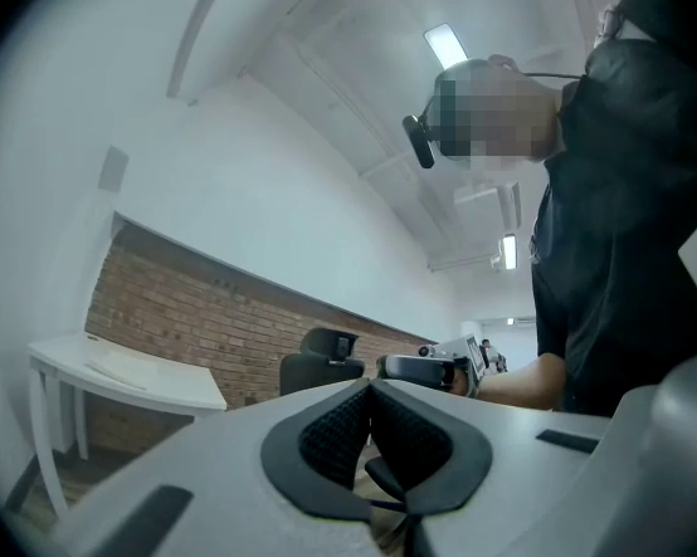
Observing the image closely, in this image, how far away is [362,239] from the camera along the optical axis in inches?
81.84

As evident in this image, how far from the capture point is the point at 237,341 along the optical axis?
1171 mm

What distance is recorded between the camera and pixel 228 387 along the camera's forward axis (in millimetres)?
1050

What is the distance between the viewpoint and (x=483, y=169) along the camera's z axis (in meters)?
1.720

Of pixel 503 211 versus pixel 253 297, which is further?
pixel 503 211

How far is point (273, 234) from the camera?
134.7 cm

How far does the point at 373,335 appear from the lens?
7.127ft

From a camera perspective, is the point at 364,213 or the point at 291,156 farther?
the point at 364,213

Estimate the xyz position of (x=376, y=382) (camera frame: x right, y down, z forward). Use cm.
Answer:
(1.6, 6.0, 9.9)

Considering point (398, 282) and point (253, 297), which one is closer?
point (253, 297)

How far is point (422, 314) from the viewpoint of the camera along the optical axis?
2.953m

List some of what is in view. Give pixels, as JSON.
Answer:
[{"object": "brick wall", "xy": [178, 327]}, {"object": "white table", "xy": [116, 376]}]

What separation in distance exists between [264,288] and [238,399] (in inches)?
31.94

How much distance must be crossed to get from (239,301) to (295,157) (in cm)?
129.0

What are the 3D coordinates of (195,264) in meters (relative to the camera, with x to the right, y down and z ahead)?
(-0.989, -0.096, 1.064)

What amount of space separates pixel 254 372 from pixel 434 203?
287.8 centimetres

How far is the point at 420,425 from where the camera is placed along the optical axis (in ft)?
0.206

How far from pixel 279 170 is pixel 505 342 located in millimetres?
5472
